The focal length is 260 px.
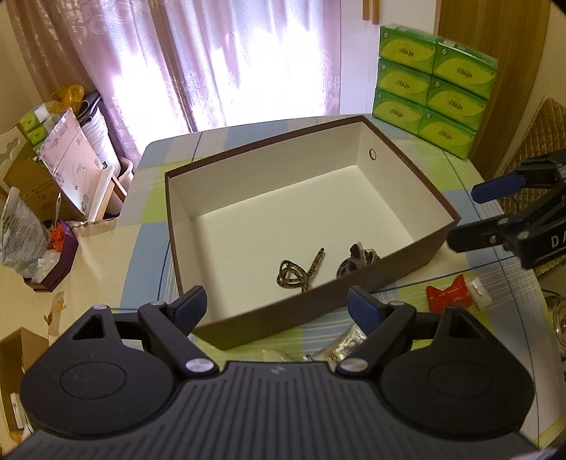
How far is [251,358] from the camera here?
12.36 inches

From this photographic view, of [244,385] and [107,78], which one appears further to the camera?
[107,78]

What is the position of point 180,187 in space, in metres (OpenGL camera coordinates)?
(-0.155, 0.060, -0.396)

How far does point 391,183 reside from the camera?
1.340ft

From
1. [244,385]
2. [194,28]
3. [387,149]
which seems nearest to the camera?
[244,385]

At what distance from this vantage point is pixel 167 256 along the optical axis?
418 millimetres

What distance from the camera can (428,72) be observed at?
0.423 m

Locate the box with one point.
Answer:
(318, 311)

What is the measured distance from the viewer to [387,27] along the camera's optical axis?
0.415m

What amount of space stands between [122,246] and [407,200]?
1.664 ft

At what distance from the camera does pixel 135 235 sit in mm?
449

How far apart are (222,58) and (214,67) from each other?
0.065 metres

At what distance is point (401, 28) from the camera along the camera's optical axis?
0.405 m

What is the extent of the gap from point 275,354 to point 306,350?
0.041m

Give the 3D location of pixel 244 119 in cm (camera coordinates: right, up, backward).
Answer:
(-20.4, 63.6, -149.2)

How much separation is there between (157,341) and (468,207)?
0.548 metres

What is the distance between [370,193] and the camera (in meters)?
0.459

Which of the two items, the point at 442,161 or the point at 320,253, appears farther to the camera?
the point at 442,161
